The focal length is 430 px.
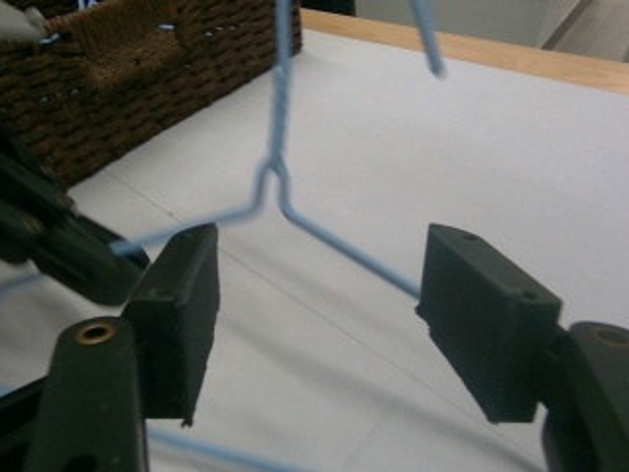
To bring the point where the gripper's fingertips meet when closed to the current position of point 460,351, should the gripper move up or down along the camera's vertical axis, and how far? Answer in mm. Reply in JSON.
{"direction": "down", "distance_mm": 17}

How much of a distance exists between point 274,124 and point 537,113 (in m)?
0.205

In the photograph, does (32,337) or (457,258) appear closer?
(457,258)

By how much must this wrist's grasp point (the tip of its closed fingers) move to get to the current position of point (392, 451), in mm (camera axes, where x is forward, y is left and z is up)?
(67, -32, -83)

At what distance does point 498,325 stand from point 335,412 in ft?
0.438

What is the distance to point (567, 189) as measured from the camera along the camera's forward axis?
28.0 cm

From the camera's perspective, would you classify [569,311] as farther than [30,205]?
Yes

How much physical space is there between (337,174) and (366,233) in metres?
0.062

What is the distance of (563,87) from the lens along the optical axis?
1.194 feet

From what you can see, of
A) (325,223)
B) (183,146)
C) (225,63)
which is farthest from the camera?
(225,63)

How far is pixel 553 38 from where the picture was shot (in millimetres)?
1711

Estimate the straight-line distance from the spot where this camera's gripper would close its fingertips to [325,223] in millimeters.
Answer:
164

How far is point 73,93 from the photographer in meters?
0.294

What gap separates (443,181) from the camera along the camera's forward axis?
0.967ft

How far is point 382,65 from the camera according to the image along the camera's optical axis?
0.419 m

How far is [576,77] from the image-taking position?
0.412 meters

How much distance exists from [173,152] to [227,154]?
4.8 cm

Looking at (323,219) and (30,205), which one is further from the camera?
(323,219)

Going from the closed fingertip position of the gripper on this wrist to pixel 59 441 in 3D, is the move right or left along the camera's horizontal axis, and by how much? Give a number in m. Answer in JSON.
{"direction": "left", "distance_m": 0.029}

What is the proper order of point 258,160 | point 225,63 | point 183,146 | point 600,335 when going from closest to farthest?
point 600,335 < point 258,160 < point 183,146 < point 225,63

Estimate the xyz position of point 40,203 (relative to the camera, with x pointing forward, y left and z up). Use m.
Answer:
(0.187, 0.127, 0.015)

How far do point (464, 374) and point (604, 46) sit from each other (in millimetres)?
2110

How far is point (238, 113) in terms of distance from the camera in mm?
380

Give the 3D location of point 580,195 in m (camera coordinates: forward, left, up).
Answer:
(0.275, -0.164, 0.025)

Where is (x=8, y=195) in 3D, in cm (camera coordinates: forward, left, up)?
(18.2, 13.8, 1.8)

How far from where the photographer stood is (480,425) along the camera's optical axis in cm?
18.5
